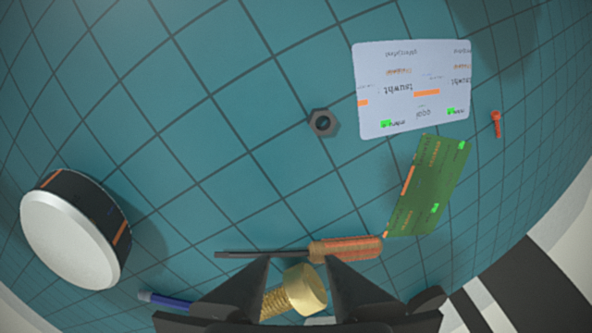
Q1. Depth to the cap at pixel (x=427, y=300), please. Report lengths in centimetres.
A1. I'd estimate 22.8 centimetres.

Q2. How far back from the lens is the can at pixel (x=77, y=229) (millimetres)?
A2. The can at pixel (x=77, y=229) sits about 96 millimetres away.

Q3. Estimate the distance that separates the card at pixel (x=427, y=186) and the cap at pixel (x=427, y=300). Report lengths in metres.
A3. About 0.163 metres apart.

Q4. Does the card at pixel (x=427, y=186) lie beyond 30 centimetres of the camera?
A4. no

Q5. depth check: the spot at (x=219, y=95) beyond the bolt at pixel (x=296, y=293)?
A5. no

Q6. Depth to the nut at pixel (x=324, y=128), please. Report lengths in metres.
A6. It's roughly 0.127 metres from the lens.

